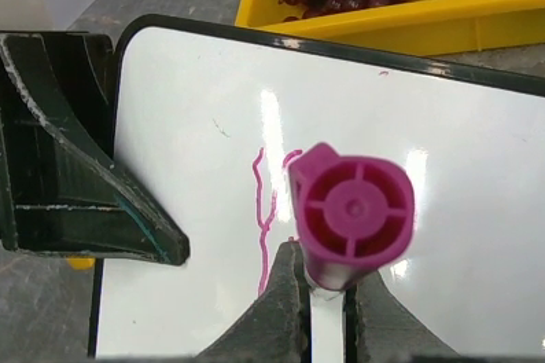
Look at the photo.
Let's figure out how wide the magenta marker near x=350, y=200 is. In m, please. 0.014
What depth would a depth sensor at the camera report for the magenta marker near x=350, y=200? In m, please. 0.064
